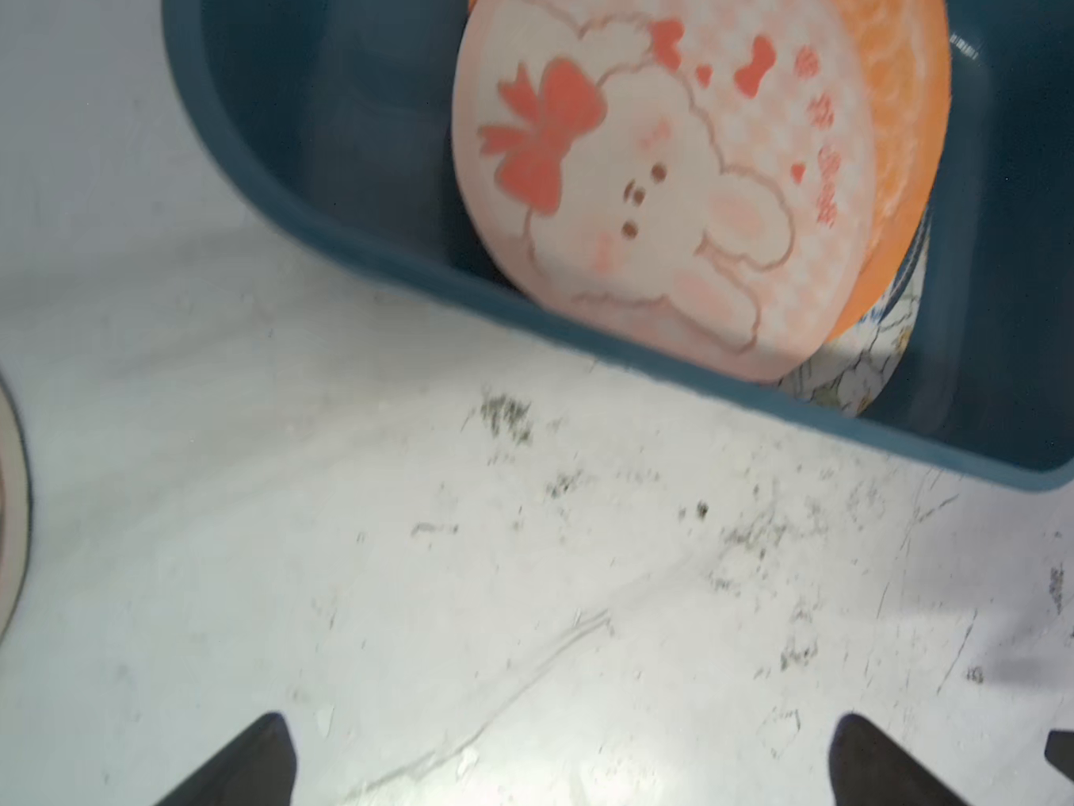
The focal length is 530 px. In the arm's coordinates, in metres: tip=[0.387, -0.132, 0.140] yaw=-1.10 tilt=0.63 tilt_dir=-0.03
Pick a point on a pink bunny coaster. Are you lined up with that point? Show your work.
Pink bunny coaster: at (663, 126)
Where the gripper would land, going straight down: (471, 604)
Error right in the image ~ 0.063 m
Error up in the image ~ 0.168 m
Image right, in the arm's axes = (cos(yaw), sin(yaw)) = (cos(-1.10), sin(-1.10)) = (0.454, -0.891)
Image up, in the arm's axes = (-sin(yaw), cos(yaw)) = (0.891, 0.454)
Move = error right * image right + error up * image up = 0.063 * (0.454, -0.891) + 0.168 * (0.891, 0.454) = (0.178, 0.020) m
New position = tip + move = (0.387, -0.132) + (0.178, 0.020) = (0.565, -0.112) m
Distance to move = sqrt(0.178**2 + 0.020**2) = 0.179 m
Lined up (within 0.02 m)? 0.179 >= 0.02, so no
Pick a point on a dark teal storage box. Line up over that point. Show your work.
Dark teal storage box: at (309, 60)
Where the gripper would land, going straight down: (471, 604)
Error right in the image ~ -0.060 m
Error up in the image ~ 0.178 m
Image right, in the arm's axes = (cos(yaw), sin(yaw)) = (cos(-1.10), sin(-1.10)) = (0.454, -0.891)
Image up, in the arm's axes = (-sin(yaw), cos(yaw)) = (0.891, 0.454)
Move = error right * image right + error up * image up = -0.060 * (0.454, -0.891) + 0.178 * (0.891, 0.454) = (0.131, 0.134) m
New position = tip + move = (0.387, -0.132) + (0.131, 0.134) = (0.518, 0.002) m
Distance to move = sqrt(0.131**2 + 0.134**2) = 0.187 m
Already lined up (within 0.02 m)? 0.187 >= 0.02, so no
